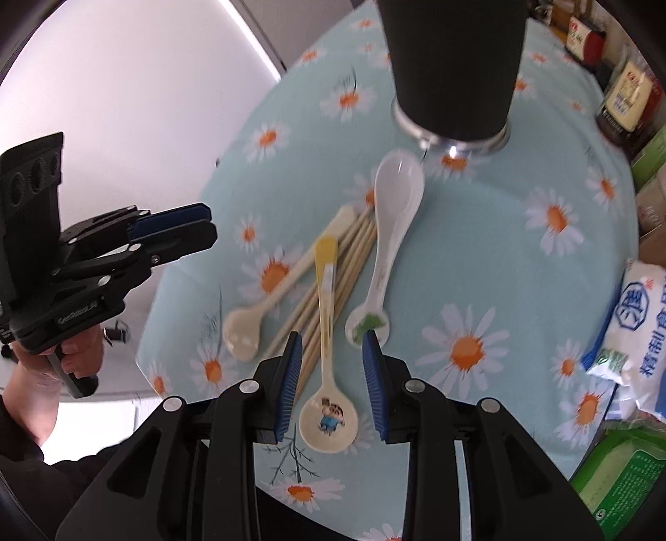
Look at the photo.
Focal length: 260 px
| the surface at 201,216 depth value | 15 cm |
| camera range gap the surface at 238,292 over the surface at 291,368 | 12 cm |
| the white spoon at 389,233 camera range | 18 cm |
| larger camera distance the cartoon spoon at 327,354 or the surface at 405,408 | The cartoon spoon at 327,354 |
| camera depth of the surface at 435,252 | 17 cm |
| the surface at 518,361 range from camera | 14 cm |
| lens-to-surface at 373,285 distance | 18 cm |
